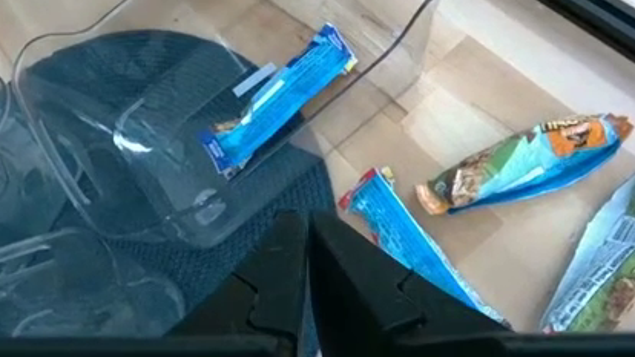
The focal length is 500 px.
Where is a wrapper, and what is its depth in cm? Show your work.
Position in the image: (548, 155)
Edges: (420, 199), (631, 129)
Span in pixels = √((631 − 420)² + (199 − 129)²) = 222 px
Actual span ≈ 12.8 cm
Distance = focal length × actual span / span in pixels = 500 × 12.8 / 222 = 28.8 cm
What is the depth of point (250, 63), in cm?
40.8
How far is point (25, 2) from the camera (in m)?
0.508
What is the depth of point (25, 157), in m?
0.313
